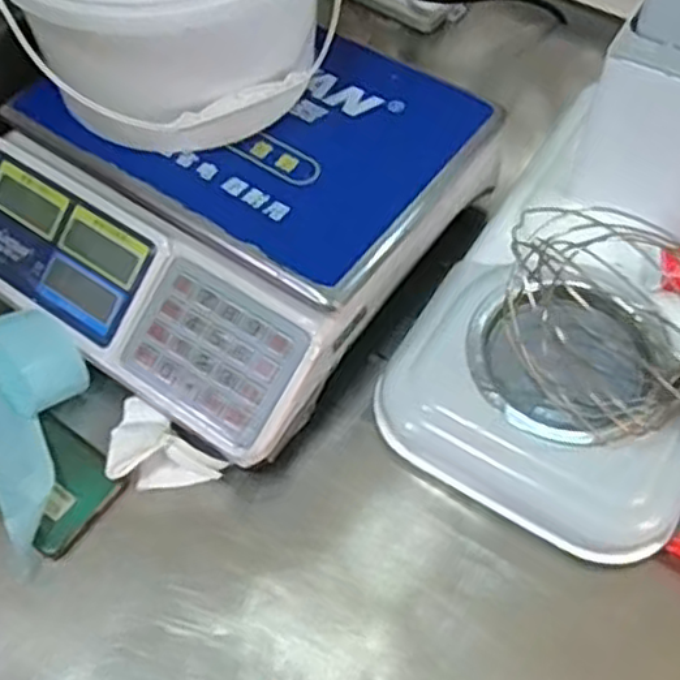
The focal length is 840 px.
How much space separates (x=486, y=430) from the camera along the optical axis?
59.0 centimetres

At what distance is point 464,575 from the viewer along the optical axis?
562 millimetres

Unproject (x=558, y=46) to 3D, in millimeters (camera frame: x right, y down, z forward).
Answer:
(229, -309, 879)

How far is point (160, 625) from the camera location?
552 millimetres

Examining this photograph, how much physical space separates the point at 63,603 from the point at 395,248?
1.074 ft

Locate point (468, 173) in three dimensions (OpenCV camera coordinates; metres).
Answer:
(0.097, -0.126, 0.636)

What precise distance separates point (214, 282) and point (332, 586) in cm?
22.2

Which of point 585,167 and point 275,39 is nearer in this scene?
point 275,39

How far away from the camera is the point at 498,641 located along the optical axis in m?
0.540

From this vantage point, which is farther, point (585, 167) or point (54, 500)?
point (585, 167)

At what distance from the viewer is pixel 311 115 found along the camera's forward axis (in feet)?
2.080

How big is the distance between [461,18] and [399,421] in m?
0.490

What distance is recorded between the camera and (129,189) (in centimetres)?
60.3

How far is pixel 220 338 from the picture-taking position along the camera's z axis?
0.572m

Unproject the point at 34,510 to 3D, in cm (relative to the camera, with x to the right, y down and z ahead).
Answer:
(-20.5, 11.4, 55.6)

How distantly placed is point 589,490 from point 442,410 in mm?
111

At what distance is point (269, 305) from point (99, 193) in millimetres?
163

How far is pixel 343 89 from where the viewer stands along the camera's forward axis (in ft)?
2.113

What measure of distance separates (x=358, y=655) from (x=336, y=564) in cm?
6.3

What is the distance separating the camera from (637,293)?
61.4 cm

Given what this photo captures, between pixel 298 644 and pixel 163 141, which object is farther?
pixel 163 141
